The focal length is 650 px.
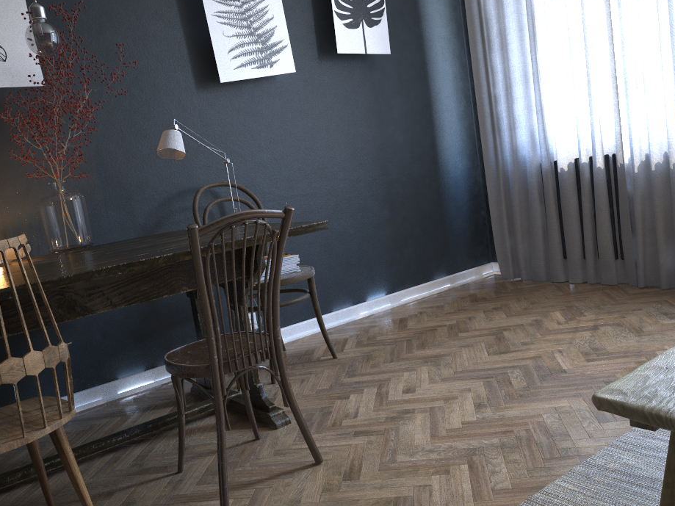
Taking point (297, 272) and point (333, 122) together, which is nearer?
point (297, 272)

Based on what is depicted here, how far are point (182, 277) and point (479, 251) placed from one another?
2849 mm

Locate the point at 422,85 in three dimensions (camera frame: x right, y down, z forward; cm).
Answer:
(55, -108, 423)

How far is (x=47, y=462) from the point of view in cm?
219

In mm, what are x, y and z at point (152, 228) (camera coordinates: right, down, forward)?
(-896, -121, 3142)

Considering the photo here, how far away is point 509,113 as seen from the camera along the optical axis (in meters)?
4.08

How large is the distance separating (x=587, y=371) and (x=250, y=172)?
1.94 metres

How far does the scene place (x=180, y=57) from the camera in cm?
322

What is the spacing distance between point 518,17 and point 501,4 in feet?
0.56

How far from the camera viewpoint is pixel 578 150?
3.81 meters

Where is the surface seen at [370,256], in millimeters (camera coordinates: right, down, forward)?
(201, 23, 3977)

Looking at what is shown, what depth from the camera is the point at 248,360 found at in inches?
74.0

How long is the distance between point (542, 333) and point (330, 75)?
187cm

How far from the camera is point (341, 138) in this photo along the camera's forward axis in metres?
3.84

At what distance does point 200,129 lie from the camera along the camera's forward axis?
10.8 ft

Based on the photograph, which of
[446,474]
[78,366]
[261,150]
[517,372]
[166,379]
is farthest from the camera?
[261,150]

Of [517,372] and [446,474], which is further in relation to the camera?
[517,372]

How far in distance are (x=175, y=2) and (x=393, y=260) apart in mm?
1925

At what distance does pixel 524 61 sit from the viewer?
394cm

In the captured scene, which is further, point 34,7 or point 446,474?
point 34,7

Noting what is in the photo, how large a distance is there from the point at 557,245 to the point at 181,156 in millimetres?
2400

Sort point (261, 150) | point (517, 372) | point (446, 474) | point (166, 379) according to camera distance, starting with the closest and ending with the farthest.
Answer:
point (446, 474)
point (517, 372)
point (166, 379)
point (261, 150)

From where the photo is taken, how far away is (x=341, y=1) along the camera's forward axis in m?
3.69
